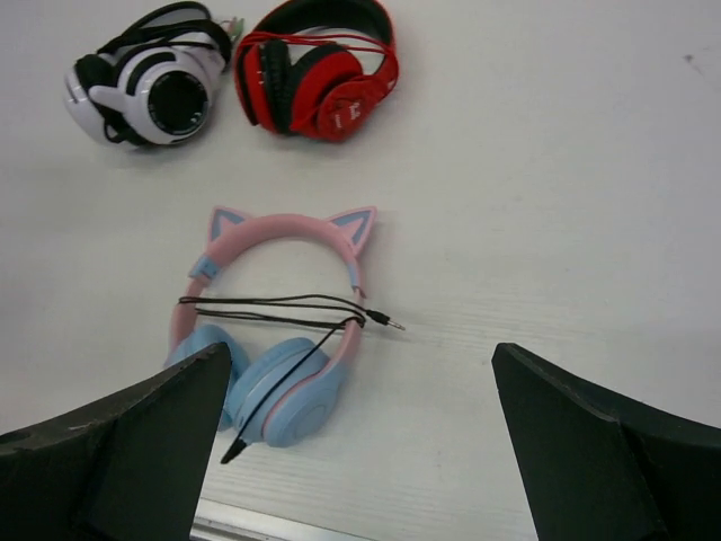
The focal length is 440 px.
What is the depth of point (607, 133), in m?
0.39
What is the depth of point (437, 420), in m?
0.35
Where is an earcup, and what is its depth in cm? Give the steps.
Position in the image: (327, 67)
Edge pixels: (288, 125), (343, 47)
Span in pixels = √((343 − 288)² + (125 − 47)²) = 95 px
Actual span ≈ 8.3 cm
Distance = focal length × actual span ÷ span in pixels = 440 × 8.3 ÷ 95 = 38.4 cm
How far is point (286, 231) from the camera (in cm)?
43.1
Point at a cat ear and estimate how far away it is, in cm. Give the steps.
Position in the image: (356, 222)
Edge pixels: (344, 235), (376, 210)
Span in pixels = √((376 − 344)² + (235 − 210)²) = 41 px
Actual span ≈ 3.7 cm
Distance = focal length × actual span ÷ span in pixels = 440 × 3.7 ÷ 41 = 39.7 cm
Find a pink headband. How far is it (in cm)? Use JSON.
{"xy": [233, 231], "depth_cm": 42.8}
